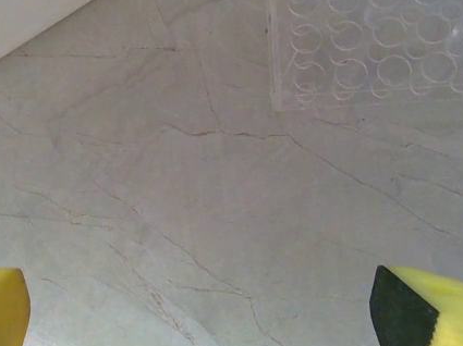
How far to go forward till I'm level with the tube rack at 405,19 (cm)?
~16.3 centimeters
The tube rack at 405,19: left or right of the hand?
Right
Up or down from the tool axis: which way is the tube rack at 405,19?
Up
